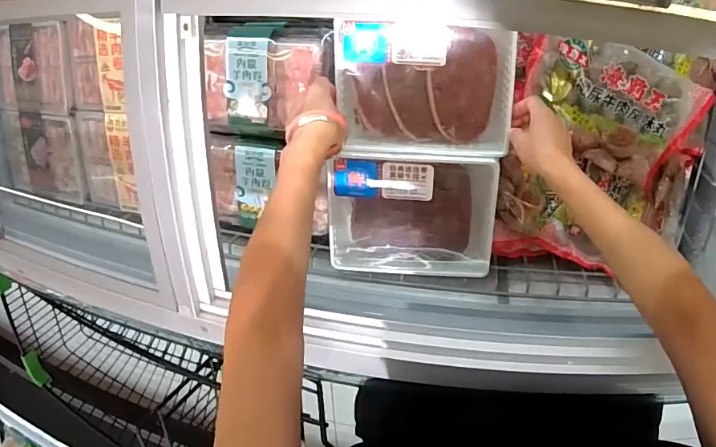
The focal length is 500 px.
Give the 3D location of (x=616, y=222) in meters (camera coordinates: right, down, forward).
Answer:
(0.239, 0.005, 0.417)

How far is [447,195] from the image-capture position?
0.65 m

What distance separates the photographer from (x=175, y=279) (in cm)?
48.8

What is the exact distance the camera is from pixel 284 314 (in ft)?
1.26

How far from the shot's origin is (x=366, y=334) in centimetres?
48.3

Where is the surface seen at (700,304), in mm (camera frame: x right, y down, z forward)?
(268, 77, 323)

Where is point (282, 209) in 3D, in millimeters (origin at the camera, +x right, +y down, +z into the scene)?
(-69, -12, 449)

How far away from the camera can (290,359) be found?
373 mm

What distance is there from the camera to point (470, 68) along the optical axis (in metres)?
0.58

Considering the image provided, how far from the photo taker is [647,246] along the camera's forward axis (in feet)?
1.25

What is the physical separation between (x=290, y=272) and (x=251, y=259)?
3.9cm

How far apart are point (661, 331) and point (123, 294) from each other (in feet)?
1.80

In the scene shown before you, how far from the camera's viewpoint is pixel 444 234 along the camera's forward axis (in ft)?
2.22

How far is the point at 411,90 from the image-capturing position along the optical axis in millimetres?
592
